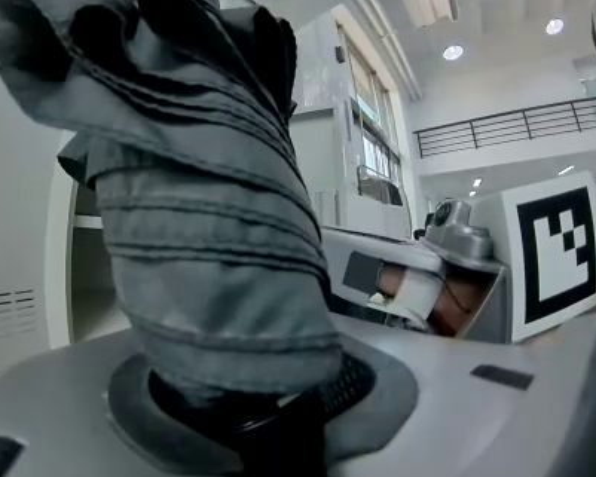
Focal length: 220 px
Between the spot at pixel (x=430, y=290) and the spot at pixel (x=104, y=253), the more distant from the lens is the spot at pixel (x=104, y=253).
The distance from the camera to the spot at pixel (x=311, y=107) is 36.2 cm.
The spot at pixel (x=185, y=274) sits 5.9 cm from the camera.
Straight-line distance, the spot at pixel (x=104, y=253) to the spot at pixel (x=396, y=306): 77.6 cm.
